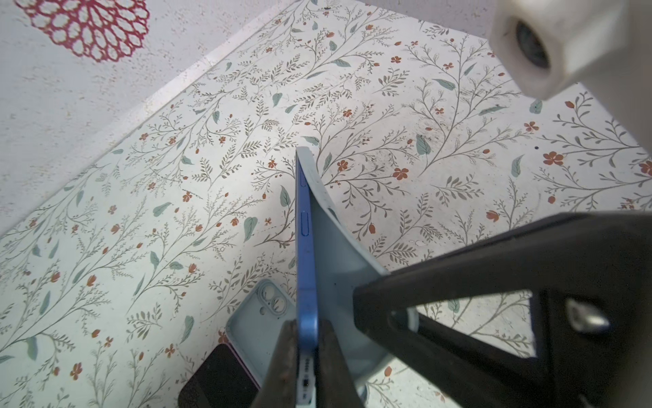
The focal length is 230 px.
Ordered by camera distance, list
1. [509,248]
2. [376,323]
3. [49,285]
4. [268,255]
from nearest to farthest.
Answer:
[509,248] < [376,323] < [268,255] < [49,285]

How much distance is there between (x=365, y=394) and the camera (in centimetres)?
20.9

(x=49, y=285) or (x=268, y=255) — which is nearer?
(x=268, y=255)

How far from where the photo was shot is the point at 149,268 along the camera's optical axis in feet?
1.046

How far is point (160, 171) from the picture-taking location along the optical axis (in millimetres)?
396

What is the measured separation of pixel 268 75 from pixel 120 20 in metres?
0.269

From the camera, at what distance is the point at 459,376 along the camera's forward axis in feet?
0.228

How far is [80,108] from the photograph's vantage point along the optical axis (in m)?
0.432

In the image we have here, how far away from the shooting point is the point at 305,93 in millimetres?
397

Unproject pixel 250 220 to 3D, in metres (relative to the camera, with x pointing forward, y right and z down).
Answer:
(0.314, -0.077, 0.023)

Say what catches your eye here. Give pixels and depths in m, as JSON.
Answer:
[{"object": "blue phone", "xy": [306, 247], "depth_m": 0.100}, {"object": "pale grey-blue phone case", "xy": [340, 257], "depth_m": 0.108}, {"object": "empty pale blue case", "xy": [259, 320], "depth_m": 0.255}]

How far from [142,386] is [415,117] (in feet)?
1.517

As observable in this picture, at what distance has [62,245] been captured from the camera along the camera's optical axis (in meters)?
0.374

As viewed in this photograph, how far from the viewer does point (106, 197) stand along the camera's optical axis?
39.9 cm

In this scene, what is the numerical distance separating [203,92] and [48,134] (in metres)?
0.286

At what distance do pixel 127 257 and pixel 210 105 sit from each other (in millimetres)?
285

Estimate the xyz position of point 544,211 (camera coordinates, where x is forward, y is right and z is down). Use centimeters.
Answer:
(23.8, 24.9, 0.9)

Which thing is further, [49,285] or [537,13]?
[49,285]
